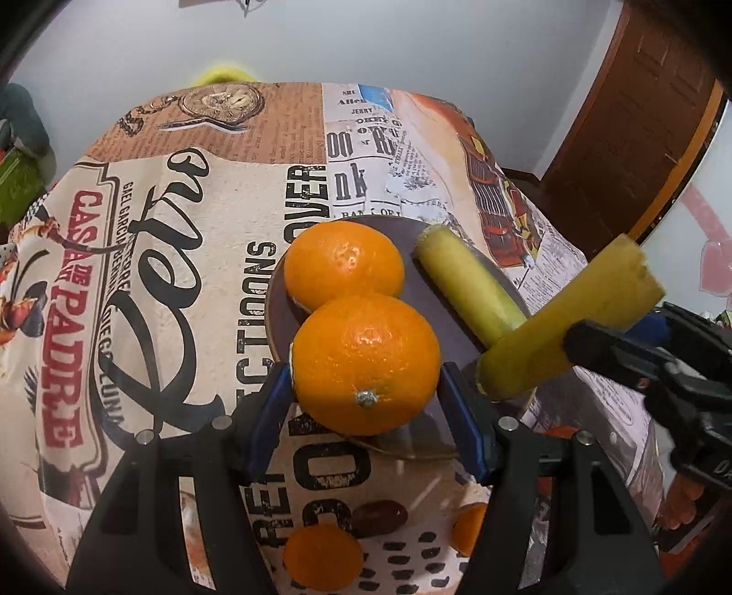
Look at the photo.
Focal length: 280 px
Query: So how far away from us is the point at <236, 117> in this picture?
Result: 28.8 centimetres
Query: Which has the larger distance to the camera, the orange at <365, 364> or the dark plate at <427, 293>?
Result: the dark plate
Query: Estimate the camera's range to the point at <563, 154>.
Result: 147.2 centimetres
